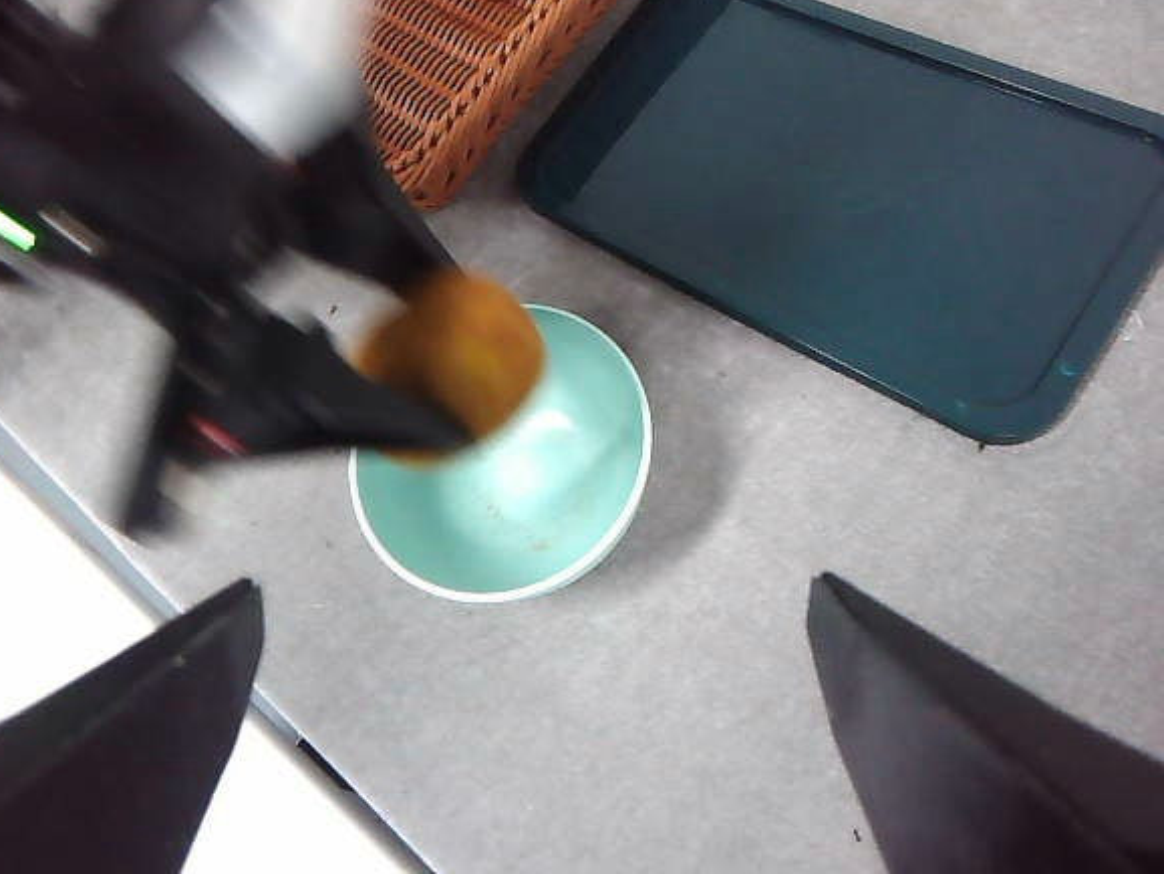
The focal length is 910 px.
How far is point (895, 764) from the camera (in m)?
0.098
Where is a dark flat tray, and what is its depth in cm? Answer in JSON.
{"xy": [842, 190], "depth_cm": 40.8}
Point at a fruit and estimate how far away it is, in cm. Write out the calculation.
Location: (456, 353)
Edge pixels: (399, 309), (534, 389)
Size in pixels = sqrt((534 - 399)^2 + (389 - 309)^2) = 157 px
Actual size ≈ 4.9 cm
Depth = focal length * actual size / size in pixels = 910 * 4.9 / 157 = 28.4 cm
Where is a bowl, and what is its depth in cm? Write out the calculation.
Location: (570, 492)
Edge pixels: (398, 574), (636, 372)
Size in pixels = sqrt((636 - 398)^2 + (574 - 372)^2) = 312 px
Actual size ≈ 12.2 cm
Depth = focal length * actual size / size in pixels = 910 * 12.2 / 312 = 35.6 cm
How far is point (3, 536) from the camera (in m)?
0.457
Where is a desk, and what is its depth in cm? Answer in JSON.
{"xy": [762, 635], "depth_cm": 34.6}
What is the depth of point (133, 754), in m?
0.090
